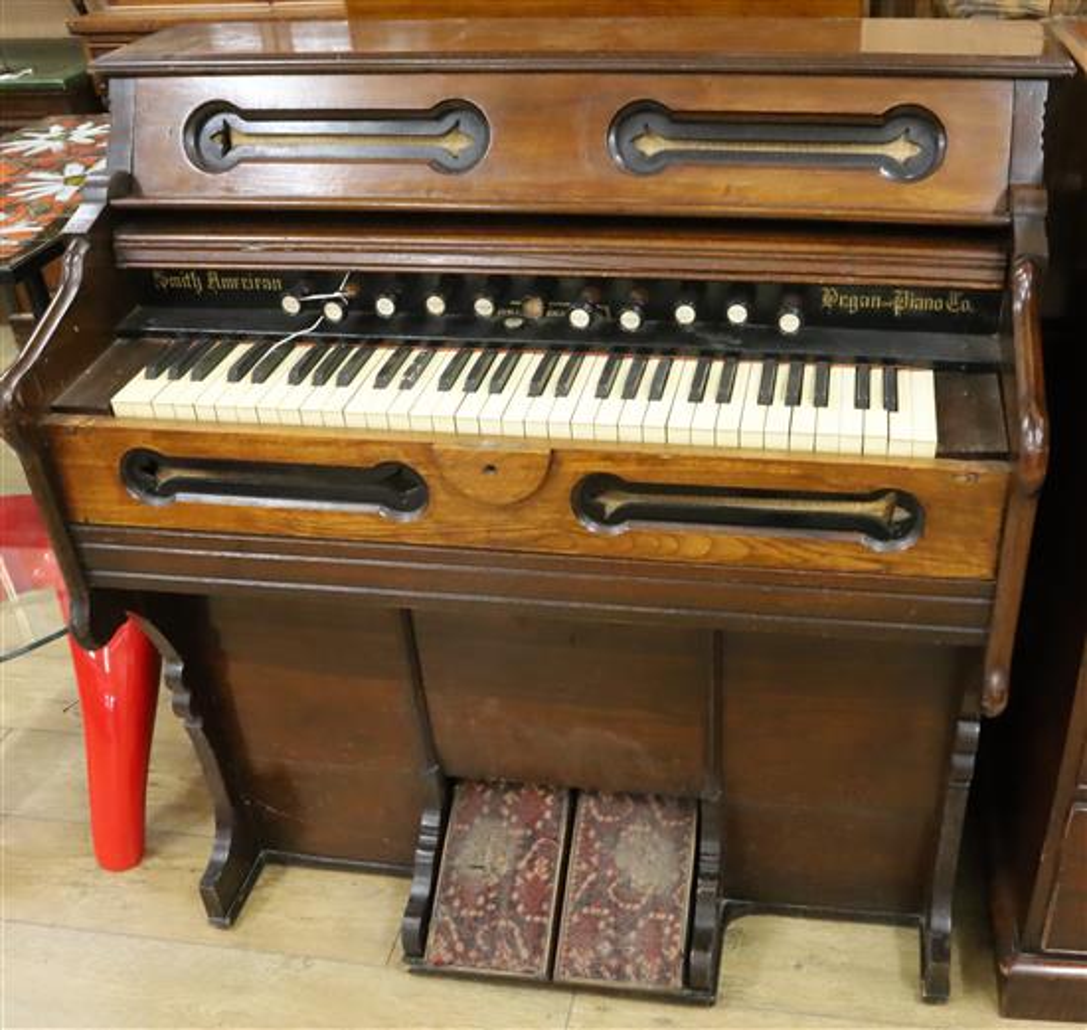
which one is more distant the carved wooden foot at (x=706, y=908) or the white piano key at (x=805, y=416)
the carved wooden foot

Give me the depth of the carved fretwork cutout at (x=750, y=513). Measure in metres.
roughly 1.93 m

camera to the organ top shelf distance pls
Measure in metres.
roughly 2.05 m

